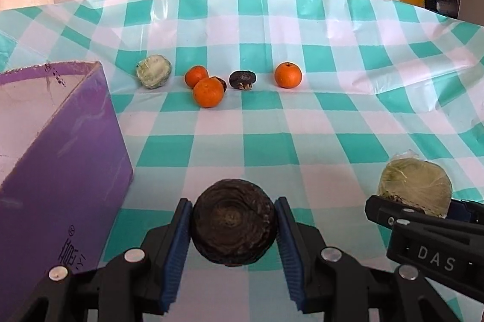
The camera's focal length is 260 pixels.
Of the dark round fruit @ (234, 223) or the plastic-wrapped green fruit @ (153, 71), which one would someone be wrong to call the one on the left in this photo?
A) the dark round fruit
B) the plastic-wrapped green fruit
A

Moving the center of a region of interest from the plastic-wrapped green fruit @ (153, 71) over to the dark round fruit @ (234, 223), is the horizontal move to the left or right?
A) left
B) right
B

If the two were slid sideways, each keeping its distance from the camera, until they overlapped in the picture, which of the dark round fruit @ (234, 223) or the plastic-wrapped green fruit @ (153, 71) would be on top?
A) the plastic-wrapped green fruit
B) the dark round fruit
B

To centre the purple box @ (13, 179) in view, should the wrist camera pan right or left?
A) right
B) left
B

